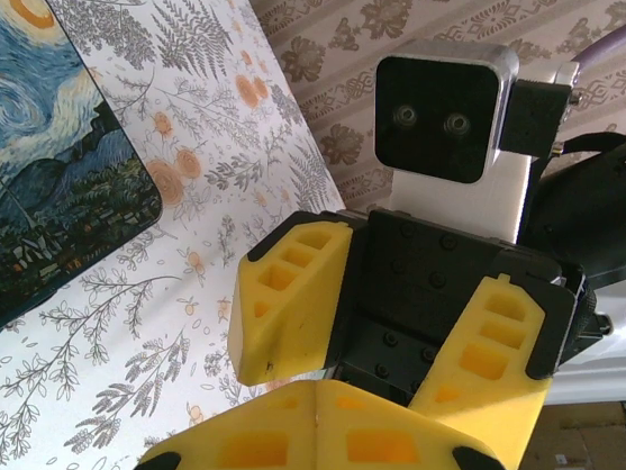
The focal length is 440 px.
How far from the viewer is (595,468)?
1609 millimetres

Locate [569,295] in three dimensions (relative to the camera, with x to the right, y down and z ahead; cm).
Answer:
(7.5, 1.8, 12.8)

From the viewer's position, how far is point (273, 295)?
12.9 cm

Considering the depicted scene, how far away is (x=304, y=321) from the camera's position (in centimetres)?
14.0

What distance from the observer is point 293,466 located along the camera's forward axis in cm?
6.0

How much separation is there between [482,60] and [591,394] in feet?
1.18

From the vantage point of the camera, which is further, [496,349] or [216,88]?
[216,88]

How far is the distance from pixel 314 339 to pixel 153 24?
366mm

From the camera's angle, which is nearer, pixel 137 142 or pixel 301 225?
pixel 301 225

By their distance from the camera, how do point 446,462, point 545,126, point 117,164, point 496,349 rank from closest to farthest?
point 446,462 < point 496,349 < point 545,126 < point 117,164

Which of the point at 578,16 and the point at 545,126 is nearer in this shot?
the point at 545,126

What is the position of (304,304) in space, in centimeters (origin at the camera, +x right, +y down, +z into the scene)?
(-0.3, 2.2, 13.6)

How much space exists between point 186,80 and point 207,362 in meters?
0.26

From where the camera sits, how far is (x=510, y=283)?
5.28 inches

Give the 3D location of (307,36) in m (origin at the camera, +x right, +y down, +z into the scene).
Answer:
(-0.008, -0.293, 0.647)

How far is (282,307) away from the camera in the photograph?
125 mm

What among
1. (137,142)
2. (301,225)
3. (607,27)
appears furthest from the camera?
(607,27)

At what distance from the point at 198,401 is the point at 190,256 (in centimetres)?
11.0

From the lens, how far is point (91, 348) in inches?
9.87

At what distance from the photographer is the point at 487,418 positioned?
0.10 metres

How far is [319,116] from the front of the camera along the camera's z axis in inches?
27.00

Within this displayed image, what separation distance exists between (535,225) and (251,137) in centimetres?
35.1

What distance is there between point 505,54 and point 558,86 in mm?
18
